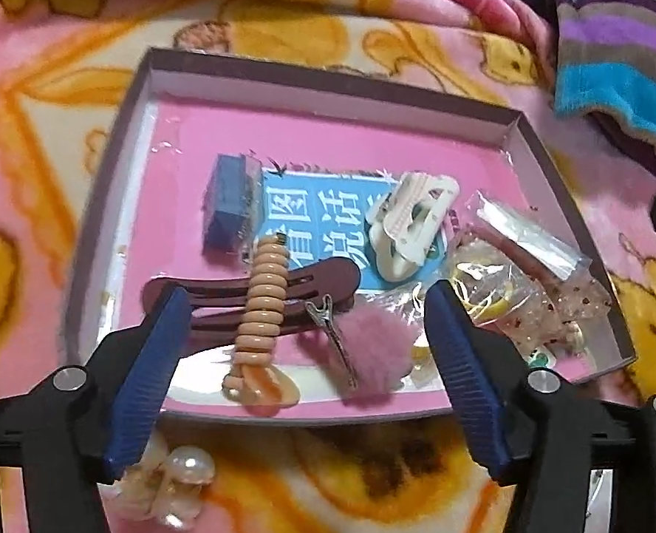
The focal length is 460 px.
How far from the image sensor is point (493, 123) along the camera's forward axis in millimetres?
353

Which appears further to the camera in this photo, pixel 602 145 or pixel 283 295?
pixel 602 145

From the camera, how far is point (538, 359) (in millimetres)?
262

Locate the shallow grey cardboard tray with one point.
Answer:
(207, 156)

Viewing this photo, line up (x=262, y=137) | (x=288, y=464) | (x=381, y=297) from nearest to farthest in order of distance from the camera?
1. (x=288, y=464)
2. (x=381, y=297)
3. (x=262, y=137)

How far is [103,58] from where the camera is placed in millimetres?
292

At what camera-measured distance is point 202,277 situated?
22.8 centimetres

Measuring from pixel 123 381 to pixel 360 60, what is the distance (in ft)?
1.245

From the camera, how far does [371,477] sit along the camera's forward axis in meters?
0.200

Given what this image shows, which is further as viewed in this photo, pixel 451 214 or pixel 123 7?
pixel 123 7

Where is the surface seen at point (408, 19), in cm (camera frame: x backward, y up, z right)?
(-43.2, 26.1, 9.0)

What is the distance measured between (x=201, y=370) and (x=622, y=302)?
310 mm

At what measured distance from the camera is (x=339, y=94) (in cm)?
31.3

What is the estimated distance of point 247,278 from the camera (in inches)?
9.05

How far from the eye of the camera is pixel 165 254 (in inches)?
9.04

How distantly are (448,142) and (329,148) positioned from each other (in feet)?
0.357

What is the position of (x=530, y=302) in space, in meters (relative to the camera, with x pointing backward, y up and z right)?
(-0.237, -0.024, 0.112)

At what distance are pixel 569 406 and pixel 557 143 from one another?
400 mm
